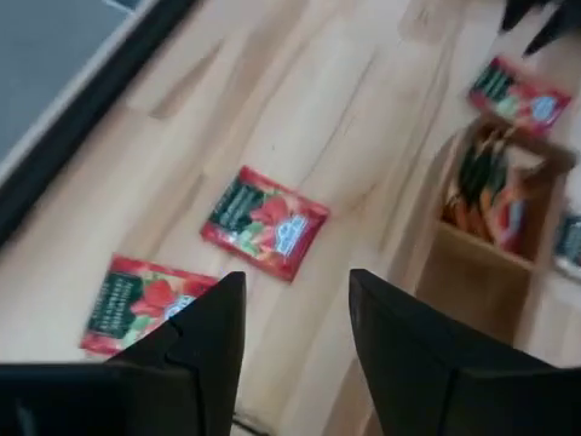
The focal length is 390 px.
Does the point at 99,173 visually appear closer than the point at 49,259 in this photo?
No

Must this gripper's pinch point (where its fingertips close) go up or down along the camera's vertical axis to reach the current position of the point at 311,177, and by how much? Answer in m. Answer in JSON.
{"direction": "up", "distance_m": 0.052}

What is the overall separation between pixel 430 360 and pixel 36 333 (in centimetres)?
26.6

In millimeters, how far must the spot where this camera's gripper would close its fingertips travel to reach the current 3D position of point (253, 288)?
167

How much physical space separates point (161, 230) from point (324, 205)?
123mm

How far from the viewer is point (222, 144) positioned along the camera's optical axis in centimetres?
31.1

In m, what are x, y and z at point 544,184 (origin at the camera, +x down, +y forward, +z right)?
(-0.023, 0.280, 0.174)

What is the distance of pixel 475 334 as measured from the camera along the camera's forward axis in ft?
0.235

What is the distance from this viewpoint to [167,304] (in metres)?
0.257

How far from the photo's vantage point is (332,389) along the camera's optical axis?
25.2 centimetres

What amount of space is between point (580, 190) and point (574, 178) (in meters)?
0.011

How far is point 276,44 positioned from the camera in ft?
1.166

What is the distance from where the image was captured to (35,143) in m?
0.278

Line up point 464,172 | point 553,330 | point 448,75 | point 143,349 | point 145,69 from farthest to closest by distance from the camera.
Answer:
1. point 448,75
2. point 145,69
3. point 553,330
4. point 464,172
5. point 143,349

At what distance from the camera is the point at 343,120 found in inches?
13.01

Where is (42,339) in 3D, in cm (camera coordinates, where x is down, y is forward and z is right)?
(8.0, 24.4, -16.2)

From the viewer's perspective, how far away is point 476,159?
25.9 centimetres

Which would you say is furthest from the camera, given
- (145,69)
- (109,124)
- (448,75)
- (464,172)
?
(448,75)

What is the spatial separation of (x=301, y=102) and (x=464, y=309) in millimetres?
202

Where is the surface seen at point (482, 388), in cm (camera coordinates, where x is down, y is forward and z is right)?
(2.3, 5.4, 2.6)

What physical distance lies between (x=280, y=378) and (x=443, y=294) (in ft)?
0.408

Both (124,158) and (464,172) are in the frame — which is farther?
(124,158)

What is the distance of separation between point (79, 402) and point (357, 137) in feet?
1.022

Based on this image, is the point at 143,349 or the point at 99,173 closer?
the point at 143,349

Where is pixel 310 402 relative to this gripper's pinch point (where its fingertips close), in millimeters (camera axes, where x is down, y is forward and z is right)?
(97, 138, 10)

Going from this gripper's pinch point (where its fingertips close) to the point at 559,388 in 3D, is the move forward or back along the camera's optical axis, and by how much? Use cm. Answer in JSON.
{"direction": "back", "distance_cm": 6.8}

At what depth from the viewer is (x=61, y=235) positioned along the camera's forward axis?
0.888 ft
